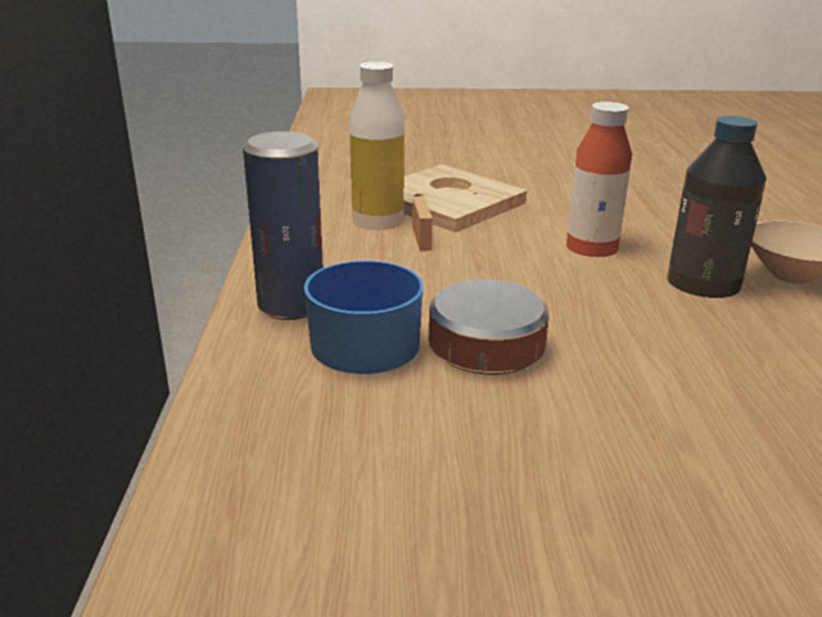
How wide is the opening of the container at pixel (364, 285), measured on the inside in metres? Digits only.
0.08
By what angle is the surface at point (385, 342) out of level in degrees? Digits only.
88
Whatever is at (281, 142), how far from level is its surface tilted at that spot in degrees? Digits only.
0
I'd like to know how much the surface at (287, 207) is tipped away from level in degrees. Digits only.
90
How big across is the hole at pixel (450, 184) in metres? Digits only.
0.04
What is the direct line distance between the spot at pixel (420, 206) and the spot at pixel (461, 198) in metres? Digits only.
0.08
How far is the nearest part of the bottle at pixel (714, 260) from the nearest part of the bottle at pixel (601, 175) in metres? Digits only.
0.05
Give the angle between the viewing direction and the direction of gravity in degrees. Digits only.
62
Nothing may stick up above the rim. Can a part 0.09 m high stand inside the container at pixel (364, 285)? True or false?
False.
